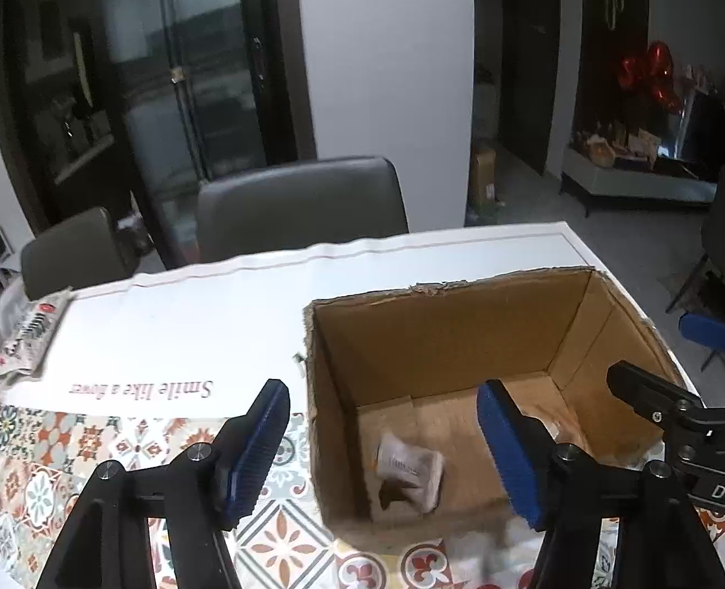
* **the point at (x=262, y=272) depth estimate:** 0.511 m.
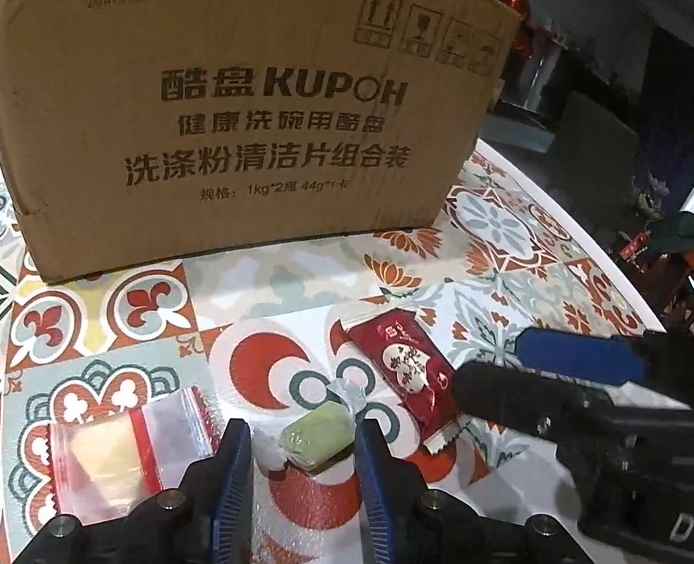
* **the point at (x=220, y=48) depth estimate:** 0.107 m.
